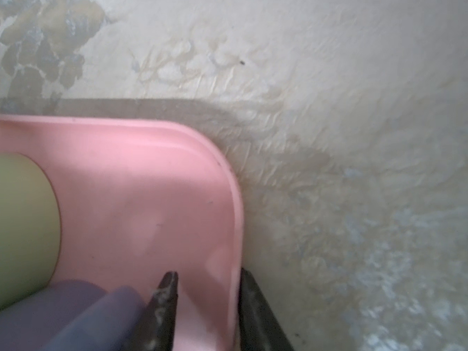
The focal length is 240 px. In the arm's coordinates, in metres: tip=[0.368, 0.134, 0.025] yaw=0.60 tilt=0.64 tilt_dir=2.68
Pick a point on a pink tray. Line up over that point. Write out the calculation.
Pink tray: pixel (145, 182)
Where the gripper would land: (209, 283)
Gap right in the image ≈ -0.030 m
Gap up in the image ≈ 0.039 m
Image right, in the arm's axes = (cos(yaw), sin(yaw)) = (cos(0.60), sin(0.60)) = (0.825, 0.565)
Image up, in the arm's axes = (-sin(yaw), cos(yaw)) = (-0.565, 0.825)
Move = gap right × image right + gap up × image up = -0.030 × (0.825, 0.565) + 0.039 × (-0.565, 0.825) = (-0.047, 0.015) m
Goal = tip + move = (0.368, 0.134) + (-0.047, 0.015) = (0.321, 0.149) m
Distance to move = √((-0.047)² + 0.015²) = 0.049 m
Lined up before the move (within 0.02 m)? 0.049 ≥ 0.02, so no
